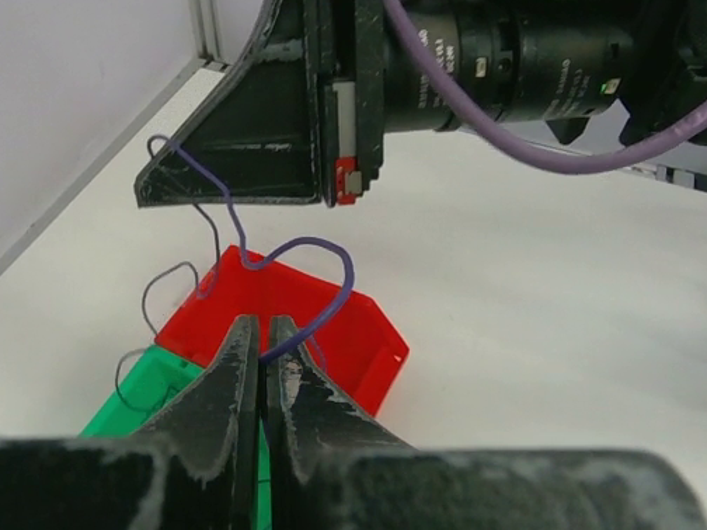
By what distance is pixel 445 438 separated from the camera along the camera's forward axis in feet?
1.718

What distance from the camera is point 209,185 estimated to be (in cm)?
25.3

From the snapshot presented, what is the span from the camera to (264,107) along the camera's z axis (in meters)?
0.243

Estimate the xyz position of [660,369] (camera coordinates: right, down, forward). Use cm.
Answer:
(26.9, 9.2, 57.8)

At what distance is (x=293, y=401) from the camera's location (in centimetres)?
9.0

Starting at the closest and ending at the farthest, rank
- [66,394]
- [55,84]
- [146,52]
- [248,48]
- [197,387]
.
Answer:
[197,387]
[248,48]
[66,394]
[55,84]
[146,52]

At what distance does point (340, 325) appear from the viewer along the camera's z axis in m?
0.546

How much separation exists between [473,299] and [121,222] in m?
0.391

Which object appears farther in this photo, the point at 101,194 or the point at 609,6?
the point at 101,194

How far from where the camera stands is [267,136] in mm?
248

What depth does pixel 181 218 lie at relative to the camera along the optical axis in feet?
2.197

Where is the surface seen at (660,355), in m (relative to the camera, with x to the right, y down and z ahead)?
(0.273, 0.081, 0.587)

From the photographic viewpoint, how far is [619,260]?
2.152 ft

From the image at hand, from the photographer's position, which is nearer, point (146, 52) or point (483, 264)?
point (483, 264)

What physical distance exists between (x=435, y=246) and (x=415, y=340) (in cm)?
12.0

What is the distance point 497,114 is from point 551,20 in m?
0.040

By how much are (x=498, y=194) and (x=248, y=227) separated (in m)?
0.285
